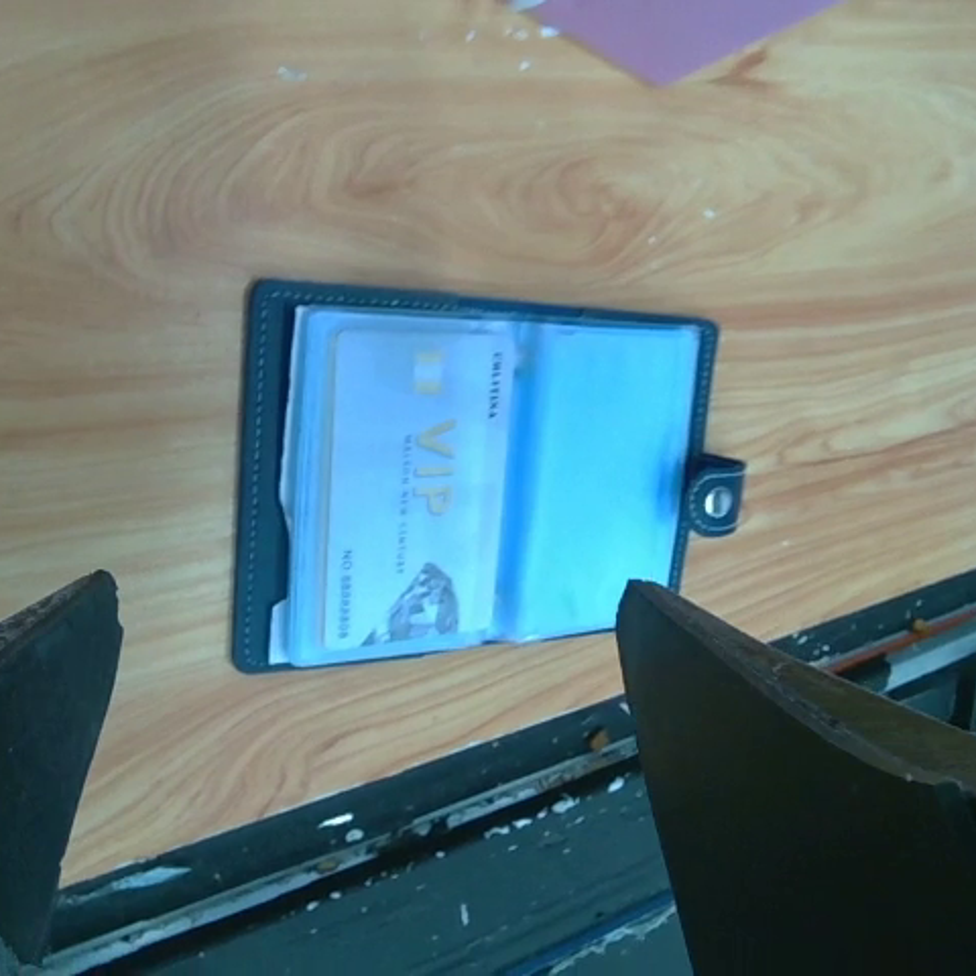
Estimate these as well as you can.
1. The card holder — how wide is it in reality (millimeters)?
100
2. What would the thin credit card at [421, 385] measure tip to tip (millimeters)?
86
